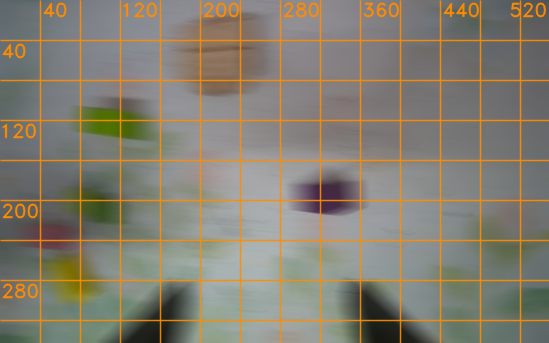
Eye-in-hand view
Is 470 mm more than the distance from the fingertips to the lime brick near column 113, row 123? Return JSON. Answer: {"result": true}
